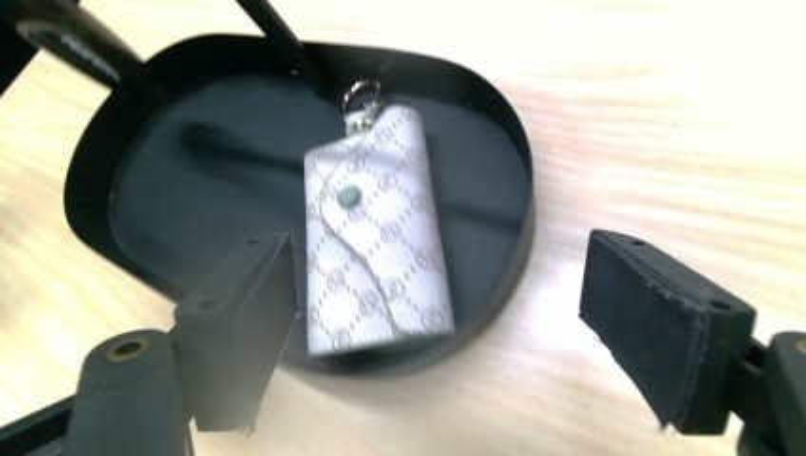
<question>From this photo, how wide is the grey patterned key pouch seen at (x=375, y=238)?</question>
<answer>About 5.9 cm.</answer>
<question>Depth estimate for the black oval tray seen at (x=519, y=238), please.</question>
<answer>About 14.8 cm.</answer>
